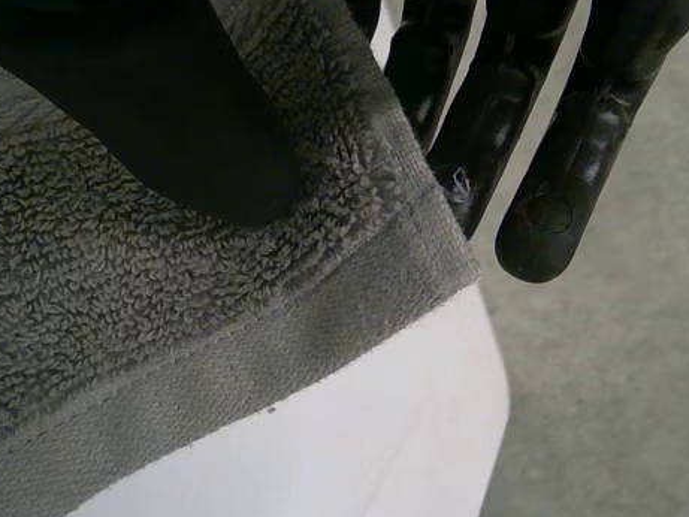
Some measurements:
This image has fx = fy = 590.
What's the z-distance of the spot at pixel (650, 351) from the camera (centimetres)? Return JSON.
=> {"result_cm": 58.4}
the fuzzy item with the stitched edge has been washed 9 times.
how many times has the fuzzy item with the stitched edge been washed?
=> it's been washed 9 times.
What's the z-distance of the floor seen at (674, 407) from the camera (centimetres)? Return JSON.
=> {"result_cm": 59.3}
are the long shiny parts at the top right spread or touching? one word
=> spread
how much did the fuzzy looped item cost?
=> i can't tell its price from the photo.
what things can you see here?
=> grey towel, black gripper fingers, white surface, grey floor
